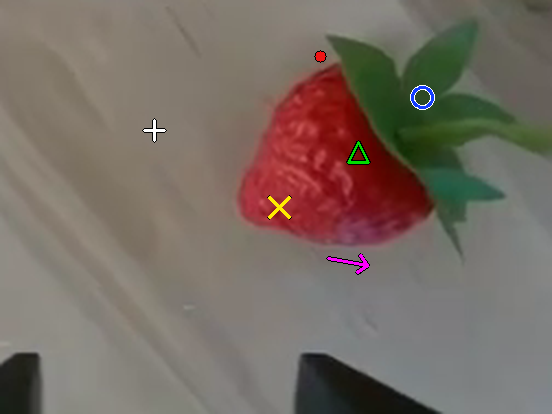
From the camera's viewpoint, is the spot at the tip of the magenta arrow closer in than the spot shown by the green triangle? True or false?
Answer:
False
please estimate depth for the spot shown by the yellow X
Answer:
12.8cm
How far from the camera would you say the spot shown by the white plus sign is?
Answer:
14.5cm
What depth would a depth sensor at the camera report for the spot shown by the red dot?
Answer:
14.5cm
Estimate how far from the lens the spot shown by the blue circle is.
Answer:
13.4cm
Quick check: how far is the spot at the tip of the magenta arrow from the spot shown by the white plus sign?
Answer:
5.3cm
